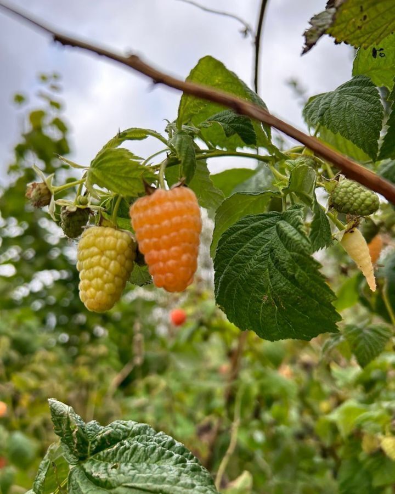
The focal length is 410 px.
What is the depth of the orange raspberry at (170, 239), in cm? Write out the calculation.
Opposite edges: (174, 187), (174, 293)
Actual size ~ 2.7 cm
Apparent size = 293 - 187 = 106 px
Distance from the camera = focal length * actual size / apparent size = 410 * 2.7 / 106 = 10.4 cm
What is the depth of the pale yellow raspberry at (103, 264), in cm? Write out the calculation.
Opposite edges: (104, 226), (104, 312)
Actual size ~ 2.4 cm
Apparent size = 312 - 226 = 86 px
Distance from the camera = focal length * actual size / apparent size = 410 * 2.4 / 86 = 11.4 cm
